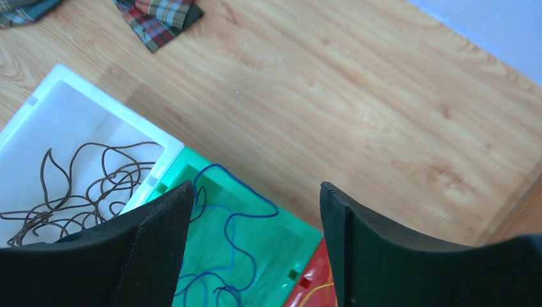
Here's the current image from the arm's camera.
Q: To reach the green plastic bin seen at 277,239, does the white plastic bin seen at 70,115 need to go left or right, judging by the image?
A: right
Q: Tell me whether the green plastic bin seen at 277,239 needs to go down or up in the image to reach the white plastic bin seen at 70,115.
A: up
